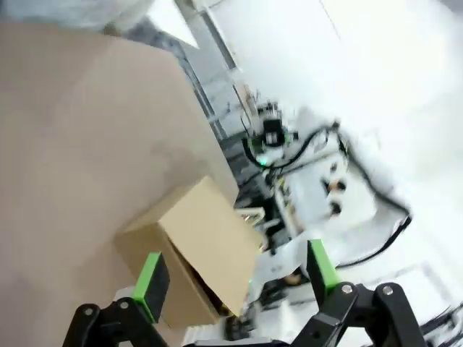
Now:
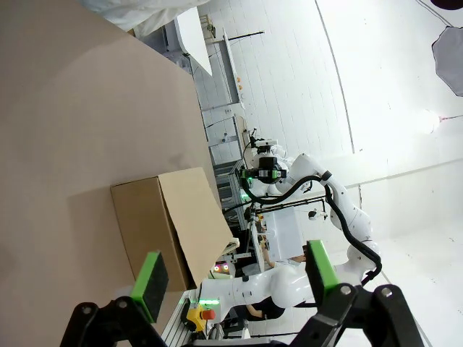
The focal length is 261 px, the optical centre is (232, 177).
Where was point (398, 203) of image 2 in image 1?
[417, 140]
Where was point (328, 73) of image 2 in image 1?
[319, 21]
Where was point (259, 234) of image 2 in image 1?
[283, 199]
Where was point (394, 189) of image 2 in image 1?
[410, 126]
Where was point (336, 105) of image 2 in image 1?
[335, 51]
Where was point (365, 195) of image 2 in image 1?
[383, 138]
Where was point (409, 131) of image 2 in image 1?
[414, 66]
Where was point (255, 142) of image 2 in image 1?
[260, 105]
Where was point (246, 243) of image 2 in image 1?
[272, 211]
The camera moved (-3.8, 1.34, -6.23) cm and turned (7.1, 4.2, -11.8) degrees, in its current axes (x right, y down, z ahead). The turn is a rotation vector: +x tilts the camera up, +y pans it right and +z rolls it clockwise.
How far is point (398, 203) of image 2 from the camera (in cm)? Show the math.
Match in image 1: (417, 140)
Lens distortion: too large to triangulate
Estimated depth ≈ 400.4 cm
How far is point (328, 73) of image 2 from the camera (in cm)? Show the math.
Match in image 1: (319, 21)
Lens distortion: too large to triangulate
Estimated depth ≈ 380.5 cm
